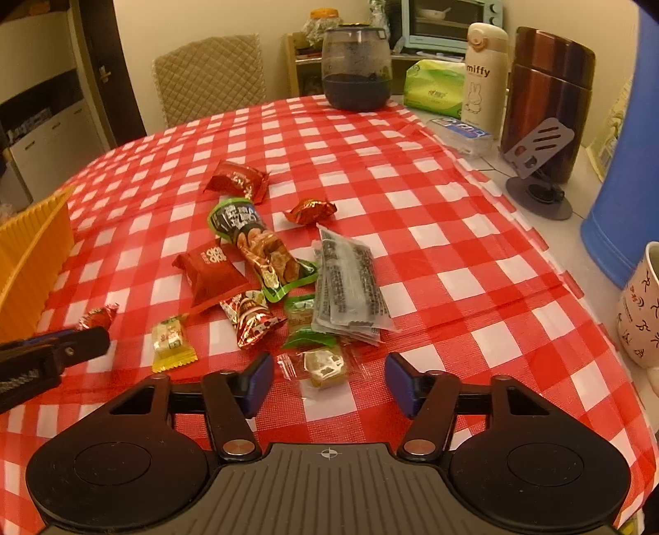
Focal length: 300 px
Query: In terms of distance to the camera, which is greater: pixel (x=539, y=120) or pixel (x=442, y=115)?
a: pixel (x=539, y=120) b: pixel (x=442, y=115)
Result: b: pixel (x=442, y=115)
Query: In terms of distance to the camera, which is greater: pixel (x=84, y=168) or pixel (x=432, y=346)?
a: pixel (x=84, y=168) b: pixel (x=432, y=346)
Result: a: pixel (x=84, y=168)
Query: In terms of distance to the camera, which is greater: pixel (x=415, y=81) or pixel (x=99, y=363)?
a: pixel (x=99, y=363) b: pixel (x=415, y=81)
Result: b: pixel (x=415, y=81)
